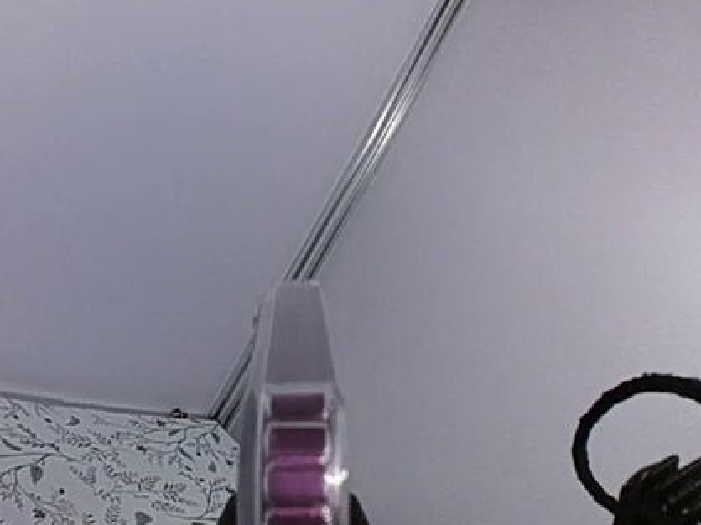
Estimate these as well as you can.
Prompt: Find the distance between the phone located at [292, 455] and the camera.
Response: It's roughly 7.2 centimeters from the lens.

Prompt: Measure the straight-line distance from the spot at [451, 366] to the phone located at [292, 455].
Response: It comes to 70.3 centimeters.

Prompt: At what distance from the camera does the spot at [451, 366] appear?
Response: Approximately 75.1 centimeters.

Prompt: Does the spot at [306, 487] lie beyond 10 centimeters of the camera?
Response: No

